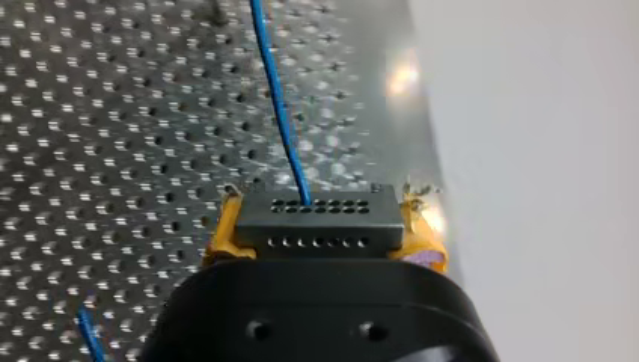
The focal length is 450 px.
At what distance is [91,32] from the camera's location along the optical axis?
322mm

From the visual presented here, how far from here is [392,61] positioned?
33.8 cm

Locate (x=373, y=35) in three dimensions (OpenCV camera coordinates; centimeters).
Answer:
(3.8, -11.7, 33.7)

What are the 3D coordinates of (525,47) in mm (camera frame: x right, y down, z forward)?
(157, -112, 351)

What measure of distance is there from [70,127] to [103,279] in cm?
10.7

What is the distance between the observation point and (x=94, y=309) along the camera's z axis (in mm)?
312

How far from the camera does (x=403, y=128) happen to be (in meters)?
0.336

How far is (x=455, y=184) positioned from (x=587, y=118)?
0.116 metres

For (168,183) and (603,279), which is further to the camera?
(603,279)

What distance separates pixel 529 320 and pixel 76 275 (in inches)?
13.00

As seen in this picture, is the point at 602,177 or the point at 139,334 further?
the point at 602,177

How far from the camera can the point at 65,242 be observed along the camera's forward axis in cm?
31.0

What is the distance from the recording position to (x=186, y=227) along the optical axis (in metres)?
0.318

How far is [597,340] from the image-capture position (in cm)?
35.1

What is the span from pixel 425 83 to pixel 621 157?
16.5cm

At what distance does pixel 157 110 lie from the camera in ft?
1.036

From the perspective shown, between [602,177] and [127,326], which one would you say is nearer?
[127,326]
